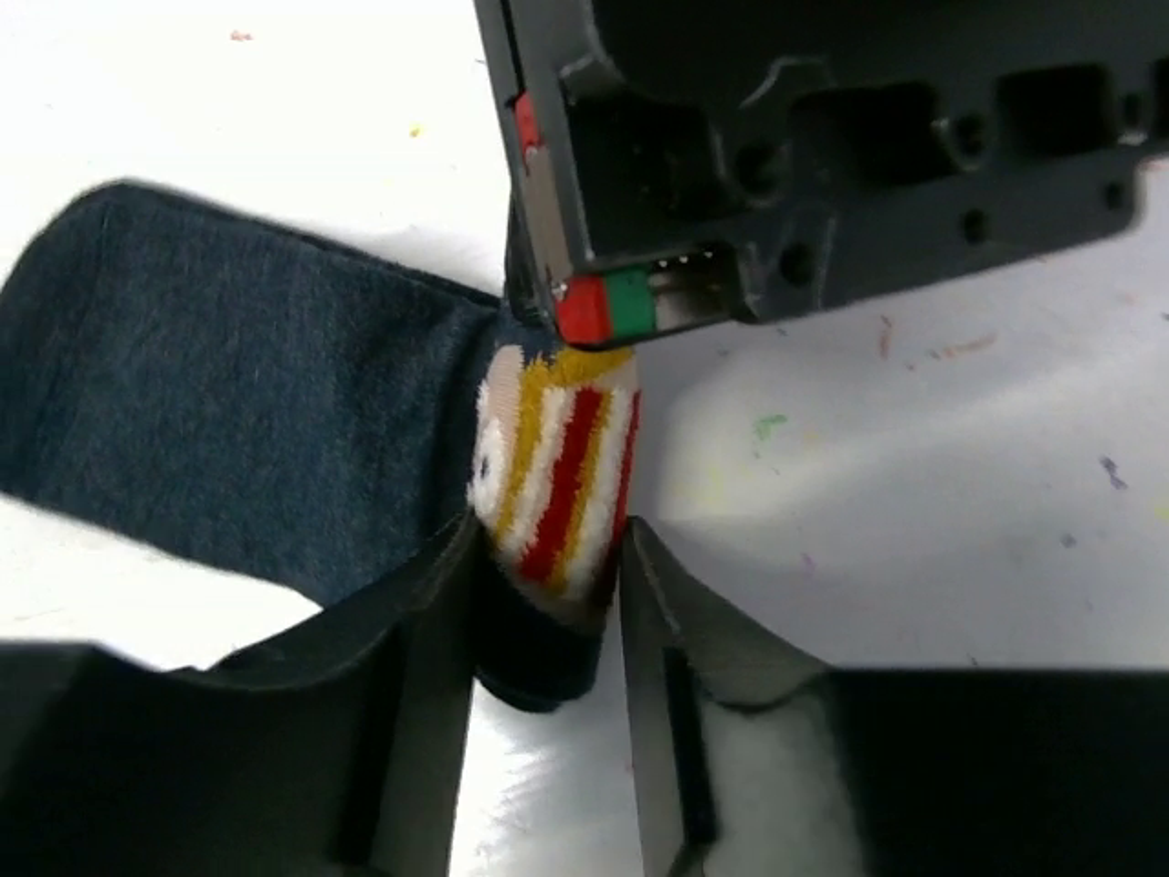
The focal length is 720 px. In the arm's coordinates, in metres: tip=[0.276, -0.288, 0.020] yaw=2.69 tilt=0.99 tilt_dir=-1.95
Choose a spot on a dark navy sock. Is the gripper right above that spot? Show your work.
Dark navy sock: pixel (220, 412)
Going straight down, the gripper lands at: (553, 528)
Error right in the image ~ -0.081 m
Error up in the image ~ 0.026 m
Image right, in the arm's axes = (cos(yaw), sin(yaw)) = (cos(2.69), sin(2.69)) = (-0.900, 0.436)
Image up, in the arm's axes = (-sin(yaw), cos(yaw)) = (-0.436, -0.900)
Move = error right * image right + error up * image up = -0.081 * (-0.900, 0.436) + 0.026 * (-0.436, -0.900) = (0.062, -0.059) m
New position = tip + move = (0.276, -0.288) + (0.062, -0.059) = (0.338, -0.347) m
Length of the move = sqrt(0.062**2 + (-0.059)**2) = 0.086 m
Lined up (within 0.02 m)? 0.086 >= 0.02, so no
